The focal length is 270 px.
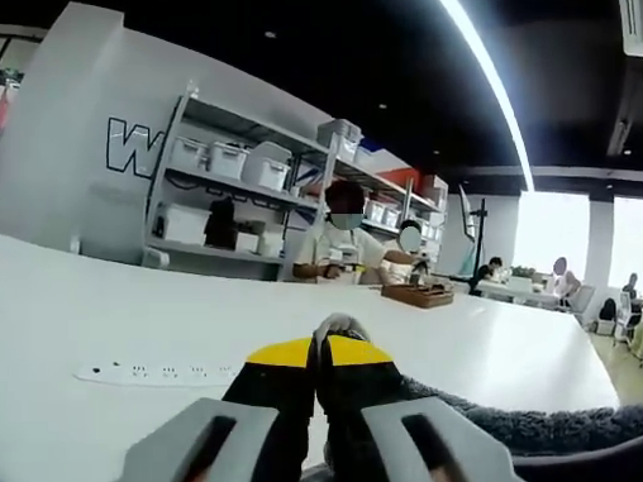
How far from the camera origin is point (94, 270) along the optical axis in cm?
51.3

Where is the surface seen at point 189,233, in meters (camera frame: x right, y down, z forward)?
(-1.070, -0.046, 1.983)

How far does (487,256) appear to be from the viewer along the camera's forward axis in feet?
16.212

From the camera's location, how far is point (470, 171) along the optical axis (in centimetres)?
464.5

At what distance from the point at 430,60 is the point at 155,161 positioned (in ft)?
9.174

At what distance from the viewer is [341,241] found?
64.08 inches

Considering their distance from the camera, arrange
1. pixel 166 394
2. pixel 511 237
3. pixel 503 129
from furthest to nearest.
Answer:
1. pixel 511 237
2. pixel 503 129
3. pixel 166 394

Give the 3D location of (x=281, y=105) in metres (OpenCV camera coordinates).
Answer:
(-0.462, -1.562, 2.797)

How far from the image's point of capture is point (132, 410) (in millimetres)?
178

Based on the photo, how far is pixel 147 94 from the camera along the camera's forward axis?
1.811m

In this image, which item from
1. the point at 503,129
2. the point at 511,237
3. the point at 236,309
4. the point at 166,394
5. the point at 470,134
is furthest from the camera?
the point at 511,237

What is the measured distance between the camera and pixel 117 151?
5.753 ft

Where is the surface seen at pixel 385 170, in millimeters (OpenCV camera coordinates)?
(1065, -1161, 4239)

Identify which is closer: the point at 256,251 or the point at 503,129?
the point at 256,251

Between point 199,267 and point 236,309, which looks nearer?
point 236,309

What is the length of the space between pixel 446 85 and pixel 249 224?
263.7cm

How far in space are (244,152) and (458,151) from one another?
139.68 inches

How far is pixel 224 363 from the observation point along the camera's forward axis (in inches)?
13.77

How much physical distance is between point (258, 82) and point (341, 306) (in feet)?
8.882

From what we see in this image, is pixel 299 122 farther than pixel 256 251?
Yes

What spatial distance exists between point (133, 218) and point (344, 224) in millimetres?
1369

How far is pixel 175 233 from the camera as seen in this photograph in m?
1.874

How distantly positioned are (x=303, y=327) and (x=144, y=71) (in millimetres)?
2640
